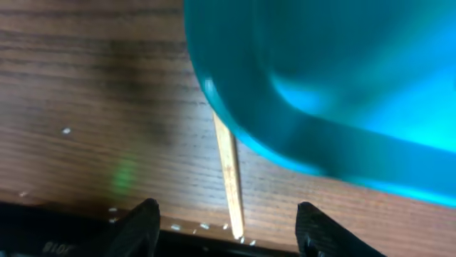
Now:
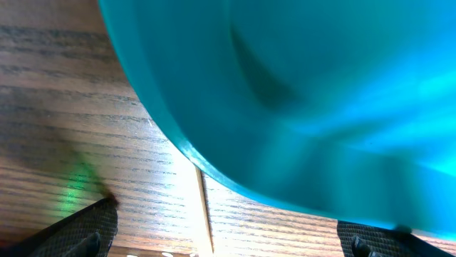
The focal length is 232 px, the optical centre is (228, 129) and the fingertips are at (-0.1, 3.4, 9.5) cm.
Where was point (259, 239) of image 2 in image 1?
[282, 212]
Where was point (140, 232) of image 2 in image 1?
[184, 203]
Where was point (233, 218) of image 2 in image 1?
[260, 190]
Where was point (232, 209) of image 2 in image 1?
[260, 181]
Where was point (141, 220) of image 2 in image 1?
[185, 192]
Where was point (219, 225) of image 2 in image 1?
[249, 198]
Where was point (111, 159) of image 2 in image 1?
[166, 136]
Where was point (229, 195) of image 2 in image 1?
[258, 167]
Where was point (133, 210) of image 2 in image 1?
[179, 182]
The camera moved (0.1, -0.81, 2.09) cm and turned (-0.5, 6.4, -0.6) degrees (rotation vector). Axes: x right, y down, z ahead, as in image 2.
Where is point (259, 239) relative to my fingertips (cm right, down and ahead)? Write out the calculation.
In image 1: (282, 212)
Lens distortion: small
Without the rotation = (282, 212) rotated by (0.5, -6.4, 0.6) degrees = (254, 209)
Shift in y = 209 − 239 = -30 px
Pixels from centre = 209 − 129 = 80 px
Depth = (focal length × move down − pixels from centre × move ahead) / shift = (232 × (-0.81) − 80 × 2.09) / (-30) = (-187.92 − 167.2) / (-30) = -355.12 / (-30) = 11.8 cm
Right of the camera = (x − centre x) × depth / focal length = (259 − 228) × 11.8 / 232 = 1.6 cm
Down from the camera = (y − centre y) × depth / focal length = (239 − 129) × 11.8 / 232 = 5.6 cm
Offset = (right, down, depth) − fingertips = (1.6, 5.6, 11.8) − (-0.1, 3.4, 9.5) = (1.7, 2.2, 2.3) cm
If I closed now, would that point be between the fingertips? no
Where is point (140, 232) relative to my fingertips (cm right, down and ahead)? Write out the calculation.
In image 1: (184, 203)
Lens distortion: small
Without the rotation = (184, 203) rotated by (0.5, -6.4, 0.6) degrees = (156, 202)
Shift in y = 202 − 232 = -30 px
Pixels from centre = 202 − 129 = 73 px
Depth = (focal length × move down − pixels from centre × move ahead) / shift = (232 × (-0.81) − 73 × 2.09) / (-30) = (-187.92 − 152.57) / (-30) = -340.49 / (-30) = 11.3 cm
Right of the camera = (x − centre x) × depth / focal length = (140 − 228) × 11.3 / 232 = -4.3 cm
Down from the camera = (y − centre y) × depth / focal length = (232 − 129) × 11.3 / 232 = 5.0 cm
Offset = (right, down, depth) − fingertips = (-4.3, 5.0, 11.3) − (-0.1, 3.4, 9.5) = (-4.2, 1.6, 1.8) cm
If I closed now, would that point be between the fingertips? no
